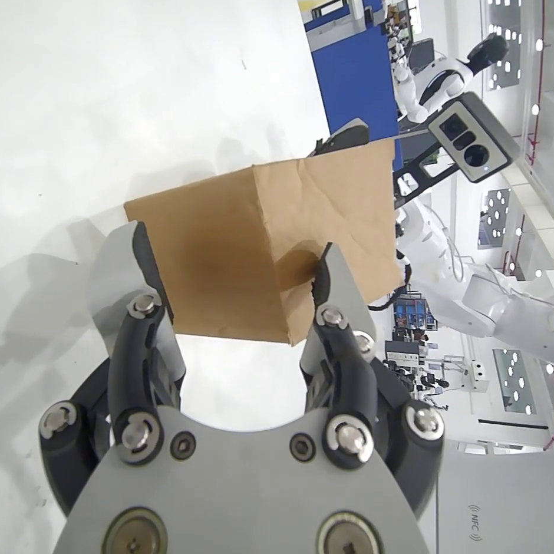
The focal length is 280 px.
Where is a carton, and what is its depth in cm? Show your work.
Pixel: (251, 250)
Edge pixels: (257, 165), (292, 345)
Span in pixels = sqrt((292 - 257)^2 + (345 - 165)^2) = 183 px
True span: about 7.4 cm
Depth = focal length * true span / span in pixels = 280 * 7.4 / 183 = 11.3 cm
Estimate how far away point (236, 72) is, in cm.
26.5
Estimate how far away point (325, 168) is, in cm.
12.3
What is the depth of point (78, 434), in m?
0.064
